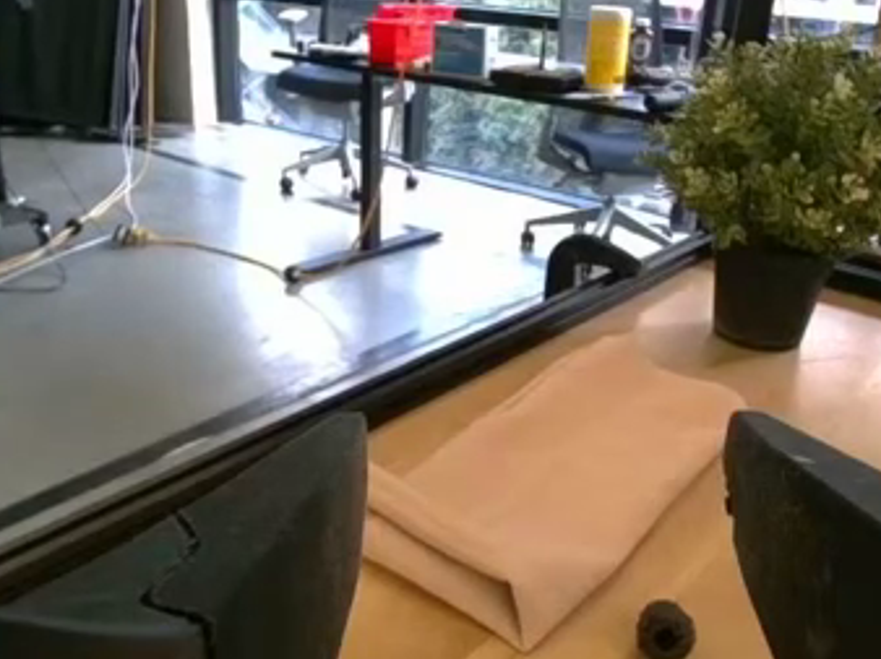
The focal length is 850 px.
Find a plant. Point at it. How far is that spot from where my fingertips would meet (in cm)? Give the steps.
Where the fingertips would meet: pixel (552, 457), depth ≈ 11.0 cm
Plant: pixel (798, 168), depth ≈ 53.0 cm
Ahead = object depth − fingertip depth = 53.0 − 11.0 = 42.0 cm
Right of the fingertips ≈ 19.4 cm
Down from the fingertips ≈ -10.9 cm
Straight-line distance = √(ahead² + right² + down²) = √(42.0² + 19.4² + (-10.9)²) = 47.5 cm
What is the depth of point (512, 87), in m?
2.26
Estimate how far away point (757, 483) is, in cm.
9.6
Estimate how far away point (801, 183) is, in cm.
53.0
